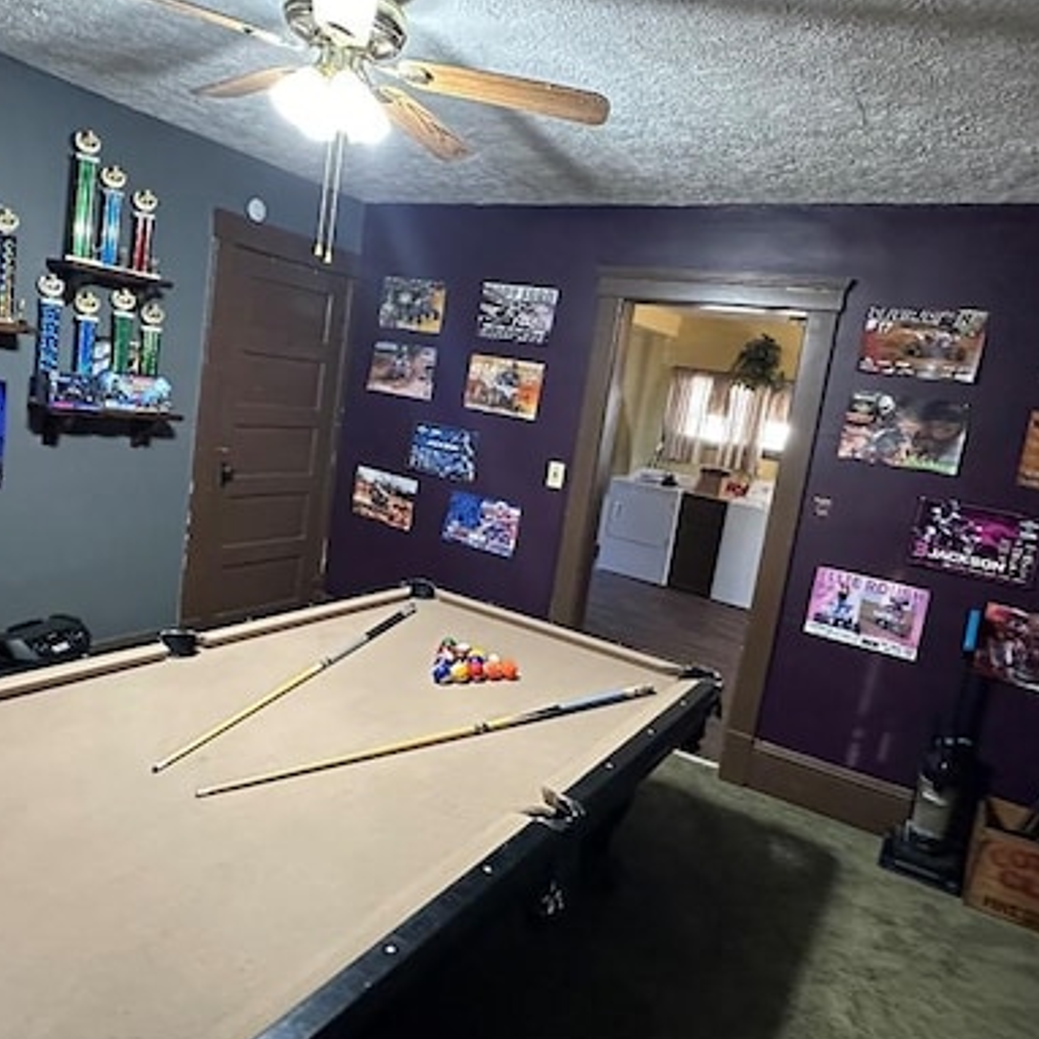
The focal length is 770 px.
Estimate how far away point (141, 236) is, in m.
3.096
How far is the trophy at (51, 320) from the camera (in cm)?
289.6
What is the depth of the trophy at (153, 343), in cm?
322.7
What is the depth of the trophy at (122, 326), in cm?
313.1
